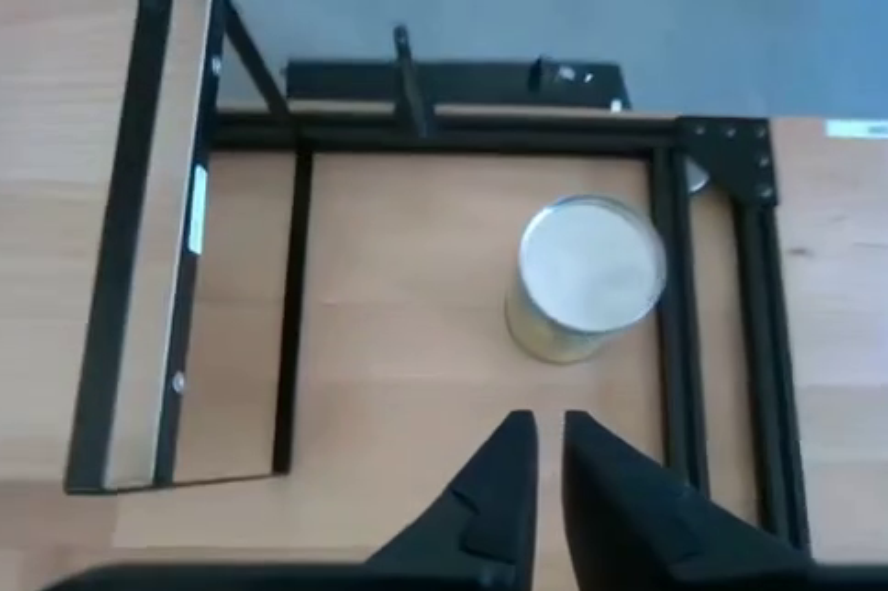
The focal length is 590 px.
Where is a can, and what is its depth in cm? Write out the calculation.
Location: (591, 272)
Endpoints: (518, 264), (657, 299)
Size in the image = sqrt((657 - 518)^2 + (299 - 264)^2) = 143 px
True size ≈ 6.7 cm
Depth = focal length * true size / size in the image = 590 * 6.7 / 143 = 27.6 cm
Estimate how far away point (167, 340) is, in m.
0.21
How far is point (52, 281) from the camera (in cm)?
25.8
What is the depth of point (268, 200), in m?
0.38
